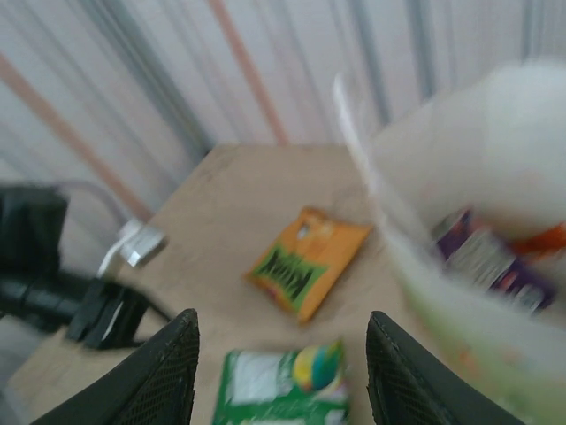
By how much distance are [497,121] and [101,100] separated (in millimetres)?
801

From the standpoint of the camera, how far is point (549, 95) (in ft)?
0.900

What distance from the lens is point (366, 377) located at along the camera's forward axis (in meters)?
0.407

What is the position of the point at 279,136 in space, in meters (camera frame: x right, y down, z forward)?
(-0.005, -0.175, 0.832)

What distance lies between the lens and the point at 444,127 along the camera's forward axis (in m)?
0.291

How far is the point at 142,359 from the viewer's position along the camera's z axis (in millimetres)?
73

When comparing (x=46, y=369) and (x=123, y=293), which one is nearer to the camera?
(x=123, y=293)

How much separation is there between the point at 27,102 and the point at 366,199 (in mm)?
692

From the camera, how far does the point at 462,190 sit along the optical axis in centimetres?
35.7

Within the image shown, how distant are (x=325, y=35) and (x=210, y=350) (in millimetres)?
536

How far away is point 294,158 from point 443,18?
1.283 feet

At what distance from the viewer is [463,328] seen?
0.205m

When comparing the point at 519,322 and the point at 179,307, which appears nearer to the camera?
the point at 519,322

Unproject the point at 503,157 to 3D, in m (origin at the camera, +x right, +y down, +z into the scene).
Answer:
(0.212, -0.050, 0.328)

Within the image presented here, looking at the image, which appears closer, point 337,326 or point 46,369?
point 337,326

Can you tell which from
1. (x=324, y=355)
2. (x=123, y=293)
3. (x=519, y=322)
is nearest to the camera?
(x=519, y=322)

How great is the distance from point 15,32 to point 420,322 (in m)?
0.865

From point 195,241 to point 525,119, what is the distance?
1.943 feet

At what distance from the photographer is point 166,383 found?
0.256 ft

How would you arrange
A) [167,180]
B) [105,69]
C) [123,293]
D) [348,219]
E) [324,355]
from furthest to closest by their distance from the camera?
[167,180] > [105,69] > [348,219] > [324,355] > [123,293]

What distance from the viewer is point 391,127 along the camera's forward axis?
0.923ft

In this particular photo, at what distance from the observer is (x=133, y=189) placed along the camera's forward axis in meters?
0.887

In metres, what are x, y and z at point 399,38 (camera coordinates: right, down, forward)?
(0.178, -0.258, 0.520)
